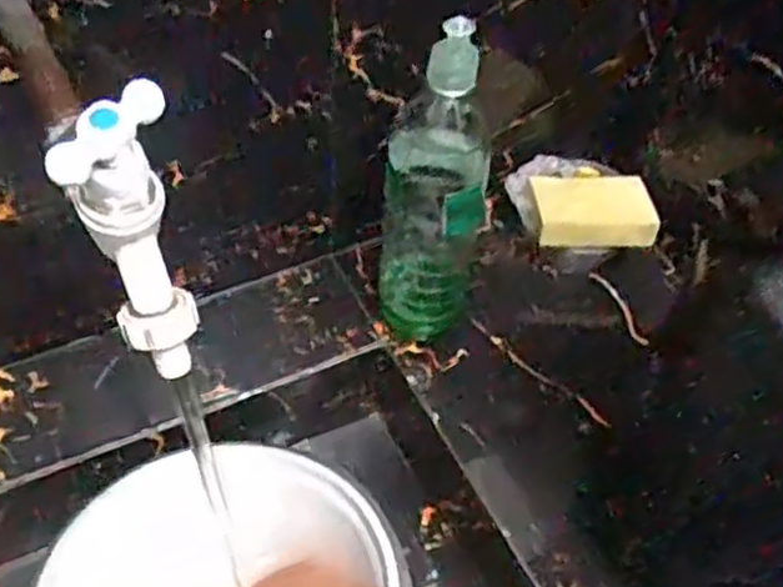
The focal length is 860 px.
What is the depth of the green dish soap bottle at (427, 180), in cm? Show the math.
Edge pixels: (448, 20), (425, 343)
Real size ≈ 24.4 cm
Size in the image = √((448 − 425)² + (343 − 20)²) = 324 px
Depth = focal length × real size ÷ size in the image = 860 × 24.4 ÷ 324 = 64.8 cm
